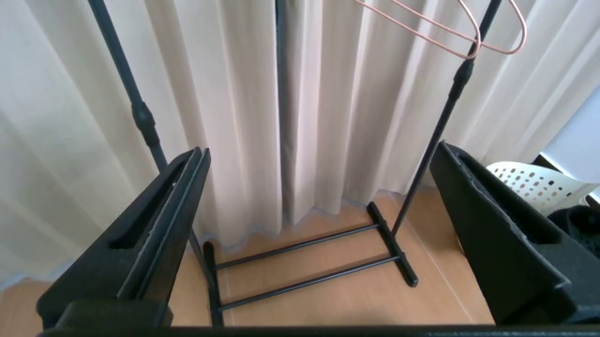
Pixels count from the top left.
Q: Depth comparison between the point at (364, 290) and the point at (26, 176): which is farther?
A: point at (364, 290)
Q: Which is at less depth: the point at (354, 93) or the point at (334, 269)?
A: point at (354, 93)
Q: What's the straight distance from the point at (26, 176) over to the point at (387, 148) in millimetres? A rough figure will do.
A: 1150
